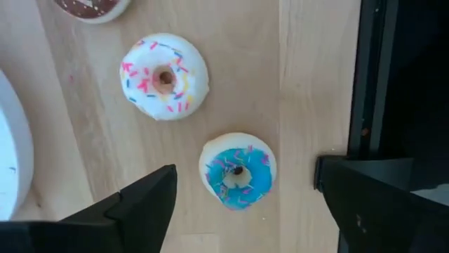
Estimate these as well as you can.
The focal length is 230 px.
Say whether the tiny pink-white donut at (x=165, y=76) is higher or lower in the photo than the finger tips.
higher
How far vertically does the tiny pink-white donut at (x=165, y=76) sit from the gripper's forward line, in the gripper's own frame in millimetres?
39 mm up
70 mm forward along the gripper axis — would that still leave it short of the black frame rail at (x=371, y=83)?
no
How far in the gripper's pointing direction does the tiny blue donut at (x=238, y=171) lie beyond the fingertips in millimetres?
approx. 34 mm
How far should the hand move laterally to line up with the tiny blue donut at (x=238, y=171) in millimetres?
2 mm left
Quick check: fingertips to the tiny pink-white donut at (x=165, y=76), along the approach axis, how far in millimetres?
approx. 39 mm
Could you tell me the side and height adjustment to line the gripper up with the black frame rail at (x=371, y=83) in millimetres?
78 mm right and 34 mm up
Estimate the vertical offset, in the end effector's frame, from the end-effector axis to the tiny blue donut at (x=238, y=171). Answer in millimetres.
21 mm down
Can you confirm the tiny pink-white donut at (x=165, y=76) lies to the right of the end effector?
no
